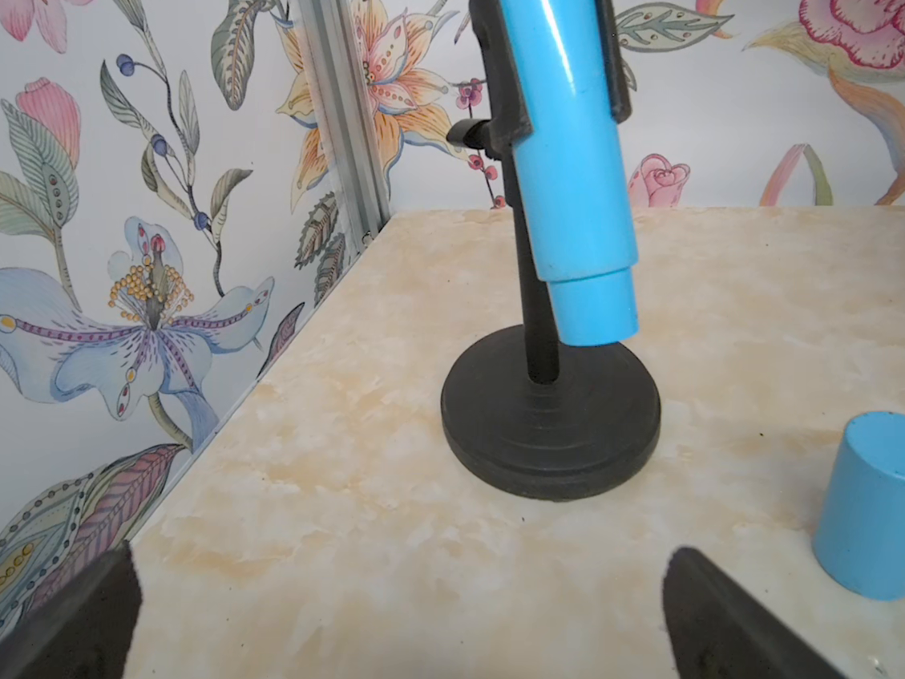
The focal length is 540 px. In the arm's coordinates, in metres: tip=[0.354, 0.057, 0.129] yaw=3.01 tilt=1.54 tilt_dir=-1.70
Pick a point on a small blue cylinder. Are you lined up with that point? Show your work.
Small blue cylinder: at (898, 470)
Going straight down, the gripper lands: below the image
Error right in the image ≈ 0.146 m
Error up in the image ≈ 0.060 m
Image right, in the arm's axes = (cos(yaw), sin(yaw)) = (cos(3.01), sin(3.01)) = (-0.991, 0.131)
Image up, in the arm's axes = (-sin(yaw), cos(yaw)) = (-0.131, -0.991)
Move = error right × image right + error up × image up = 0.146 × (-0.991, 0.131) + 0.060 × (-0.131, -0.991) = (-0.153, -0.040) m
Target = tip + move = (0.354, 0.057) + (-0.153, -0.040) = (0.201, 0.017) m
Distance to move = √((-0.153)² + (-0.040)²) = 0.158 m
Lined up (within 0.02 m)? 0.158 ≥ 0.02, so no
